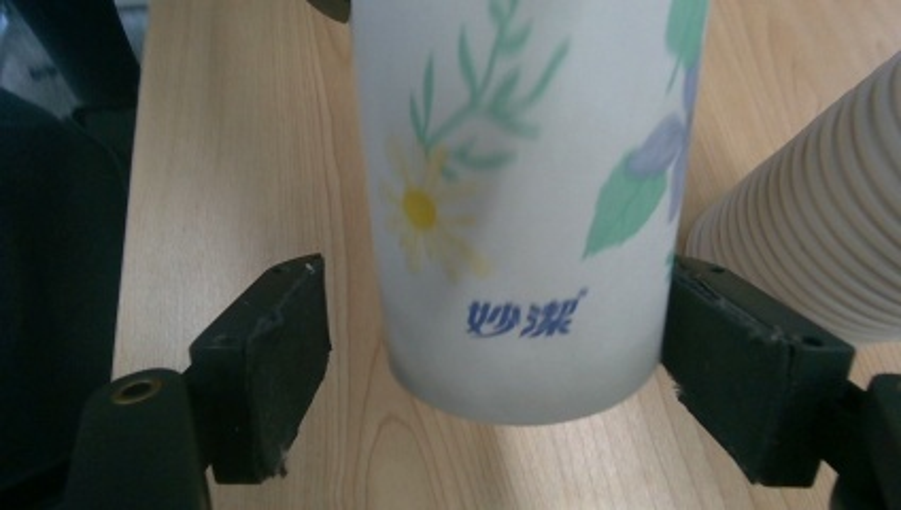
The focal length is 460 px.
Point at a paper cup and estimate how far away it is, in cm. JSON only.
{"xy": [528, 96], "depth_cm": 5.7}
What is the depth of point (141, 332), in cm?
17.7
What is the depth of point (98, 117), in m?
0.334
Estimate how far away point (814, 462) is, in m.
0.065
